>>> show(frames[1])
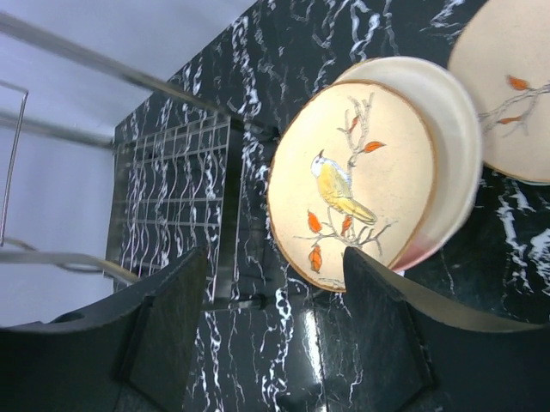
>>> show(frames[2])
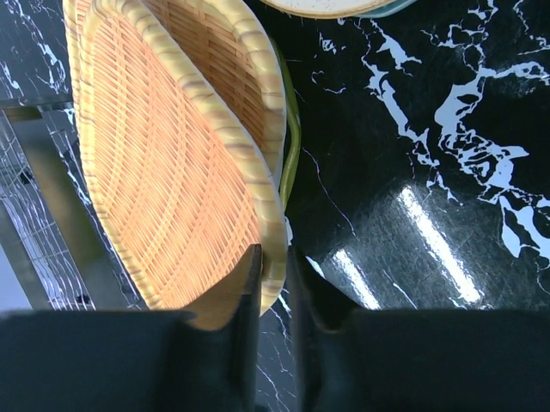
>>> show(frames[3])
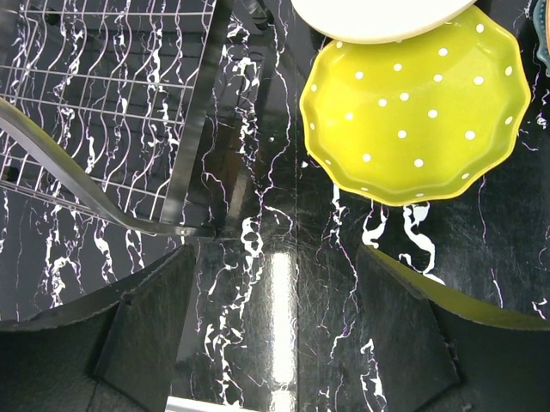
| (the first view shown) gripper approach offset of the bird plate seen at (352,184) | 14.7 centimetres |
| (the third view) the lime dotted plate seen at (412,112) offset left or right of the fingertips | 12.9 centimetres to the right |
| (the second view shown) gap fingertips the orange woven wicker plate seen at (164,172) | 10.8 centimetres |
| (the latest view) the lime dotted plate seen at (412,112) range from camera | 31.6 centimetres |
